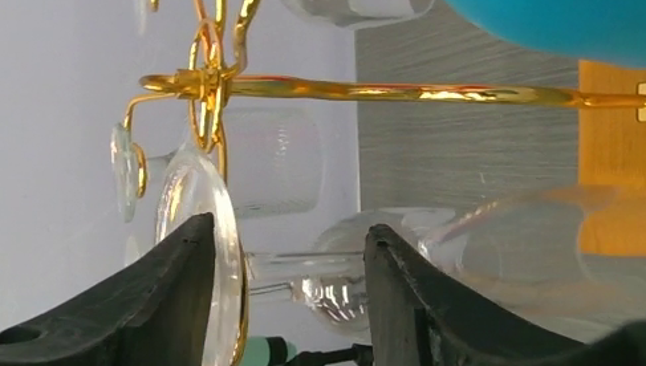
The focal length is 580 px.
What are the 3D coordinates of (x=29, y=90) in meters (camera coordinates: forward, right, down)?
(0.676, -0.356, -0.112)

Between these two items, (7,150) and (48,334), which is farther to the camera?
(7,150)

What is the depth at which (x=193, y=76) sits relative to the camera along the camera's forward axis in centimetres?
23.4

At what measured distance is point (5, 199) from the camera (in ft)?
2.195

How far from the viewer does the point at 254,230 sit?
0.812 meters

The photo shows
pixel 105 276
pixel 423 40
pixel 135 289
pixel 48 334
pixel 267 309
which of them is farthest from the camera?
pixel 267 309

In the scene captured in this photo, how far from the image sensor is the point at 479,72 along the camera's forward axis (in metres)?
0.556

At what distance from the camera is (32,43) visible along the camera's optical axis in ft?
2.214

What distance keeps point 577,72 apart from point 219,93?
1.097ft

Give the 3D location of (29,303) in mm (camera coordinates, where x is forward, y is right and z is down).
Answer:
(685, -358, 146)

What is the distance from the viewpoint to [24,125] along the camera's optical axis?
0.675 meters

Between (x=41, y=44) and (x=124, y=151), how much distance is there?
0.473m

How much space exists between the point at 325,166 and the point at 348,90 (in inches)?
22.28

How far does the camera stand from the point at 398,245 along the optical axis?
122 mm

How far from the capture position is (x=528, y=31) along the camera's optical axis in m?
0.180

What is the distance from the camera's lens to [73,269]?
70.6 cm

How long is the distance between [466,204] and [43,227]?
1.637 feet

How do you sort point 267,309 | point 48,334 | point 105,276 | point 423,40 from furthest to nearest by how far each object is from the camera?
point 267,309
point 105,276
point 423,40
point 48,334

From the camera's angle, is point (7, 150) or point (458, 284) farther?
point (7, 150)

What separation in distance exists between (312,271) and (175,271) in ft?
0.577

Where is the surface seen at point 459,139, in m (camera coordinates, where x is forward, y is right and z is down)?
(0.586, 0.138, -0.044)

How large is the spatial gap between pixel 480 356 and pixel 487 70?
1.697ft
